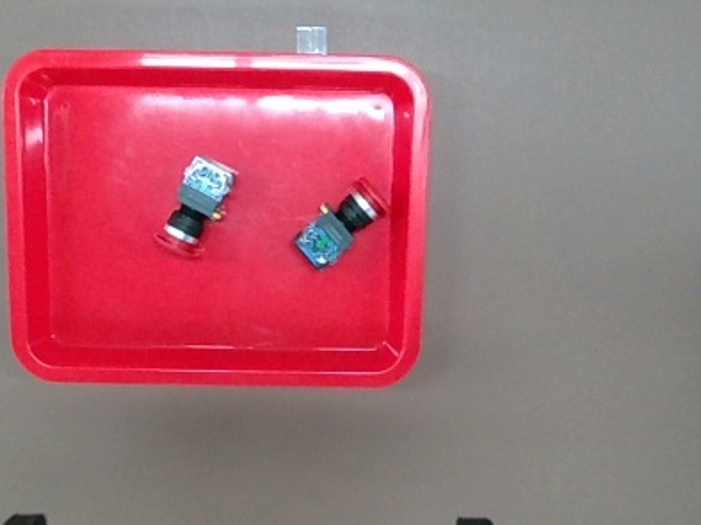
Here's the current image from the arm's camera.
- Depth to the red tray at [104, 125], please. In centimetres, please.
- 56.1cm
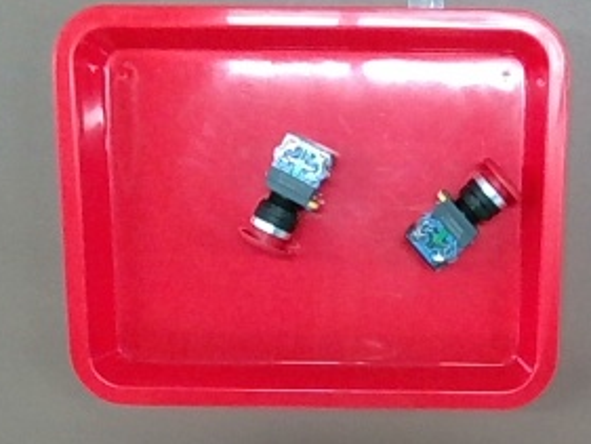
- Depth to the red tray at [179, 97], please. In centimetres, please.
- 55.1cm
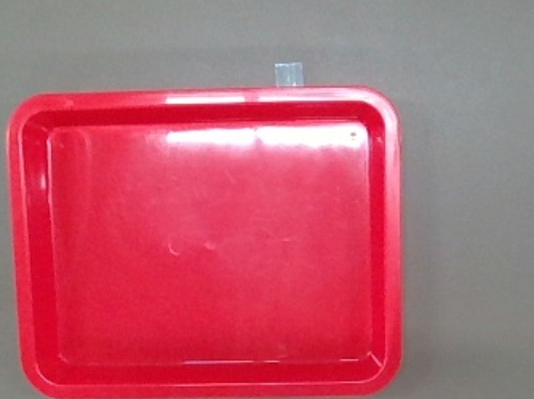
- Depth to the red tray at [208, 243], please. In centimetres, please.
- 55.4cm
